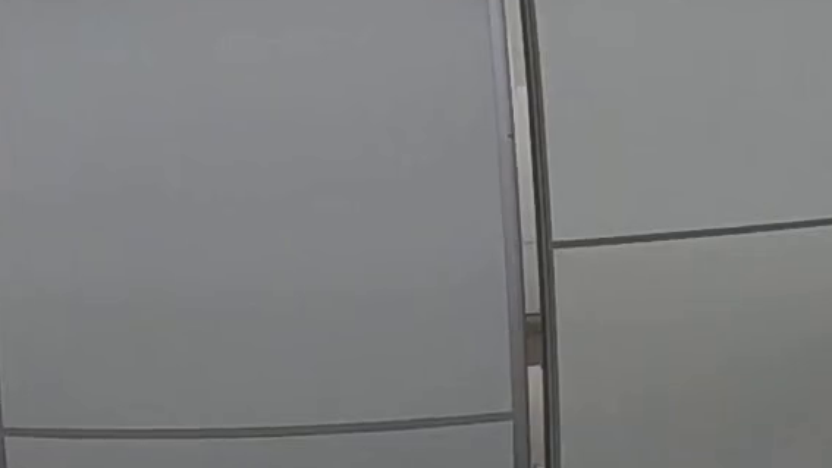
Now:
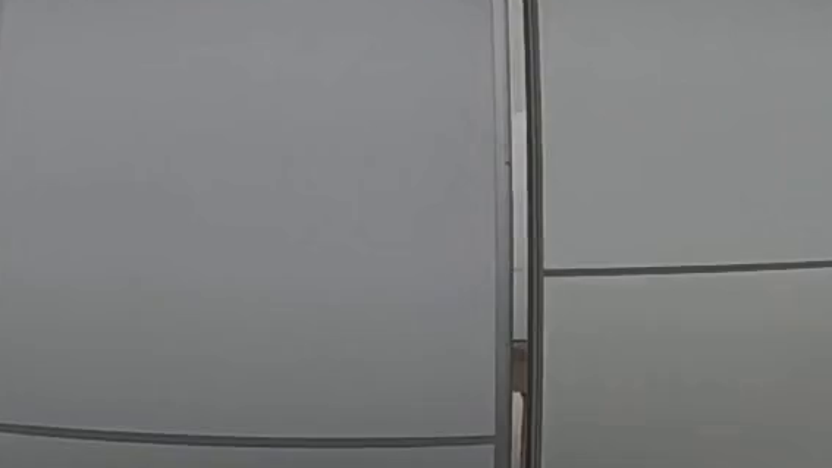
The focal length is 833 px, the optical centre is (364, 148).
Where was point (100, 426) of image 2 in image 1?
[117, 425]
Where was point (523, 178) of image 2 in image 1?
[527, 151]
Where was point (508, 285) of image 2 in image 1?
[517, 259]
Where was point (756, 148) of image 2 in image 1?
[762, 108]
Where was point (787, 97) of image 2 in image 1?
[790, 54]
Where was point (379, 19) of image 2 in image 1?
out of view
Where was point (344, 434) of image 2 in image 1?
[361, 420]
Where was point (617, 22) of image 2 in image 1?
out of view
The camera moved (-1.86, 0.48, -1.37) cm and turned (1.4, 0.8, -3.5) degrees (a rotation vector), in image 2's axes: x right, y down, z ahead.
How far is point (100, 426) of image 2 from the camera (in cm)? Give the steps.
Match in image 1: (117, 425)
Lens distortion: too large to triangulate
Depth by eye ≈ 139.4 cm
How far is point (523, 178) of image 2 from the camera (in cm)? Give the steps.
Match in image 1: (527, 151)
Lens distortion: small
Corrected for the turn = (527, 151) rotated by (-1.4, -0.8, 3.5) degrees = (514, 181)
Disparity in x = 514 − 523 = -9 px, too small to triangulate
Depth by eye ≈ 152.6 cm
